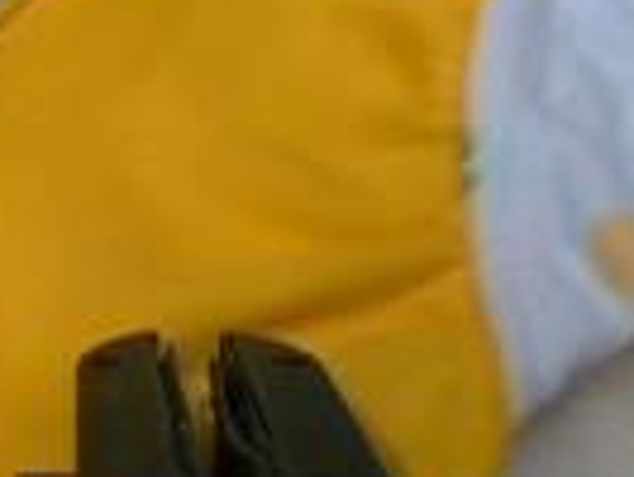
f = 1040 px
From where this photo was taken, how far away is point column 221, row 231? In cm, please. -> 10.5
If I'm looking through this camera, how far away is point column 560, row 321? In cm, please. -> 10.6
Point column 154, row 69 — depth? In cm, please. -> 11.4
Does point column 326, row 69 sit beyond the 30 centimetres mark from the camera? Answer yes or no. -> No
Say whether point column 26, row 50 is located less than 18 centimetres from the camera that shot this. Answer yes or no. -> Yes
